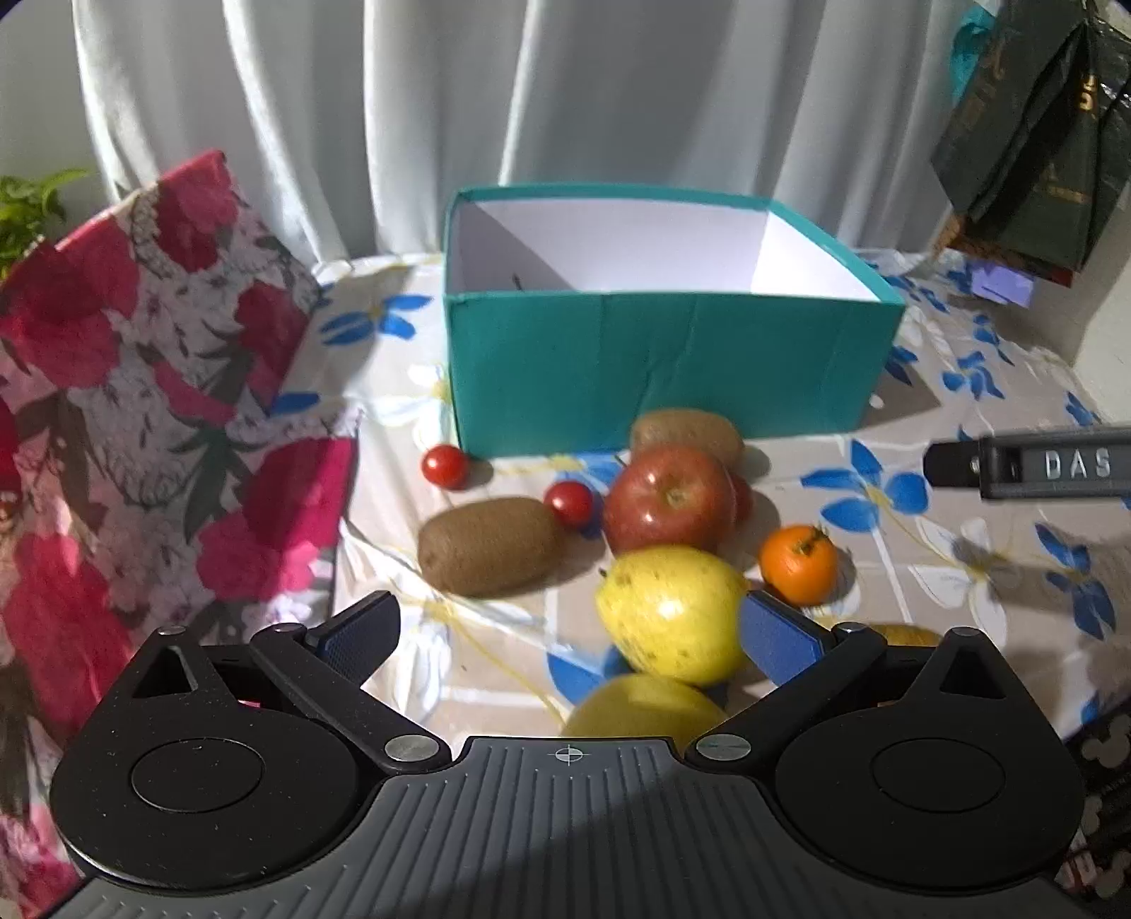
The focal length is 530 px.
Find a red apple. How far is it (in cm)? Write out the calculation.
Position in the image: (673, 495)
Edge pixels: (604, 500), (734, 496)
Size in pixels = √((734 - 604)² + (500 - 496)²) = 130 px
True size ≈ 6.2 cm
Distance = focal length × true size / size in pixels = 530 × 6.2 / 130 = 25.3 cm
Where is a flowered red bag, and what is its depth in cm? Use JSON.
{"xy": [155, 495], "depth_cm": 24.2}
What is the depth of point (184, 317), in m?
0.291
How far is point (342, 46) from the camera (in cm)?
36.5
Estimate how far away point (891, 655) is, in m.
0.081
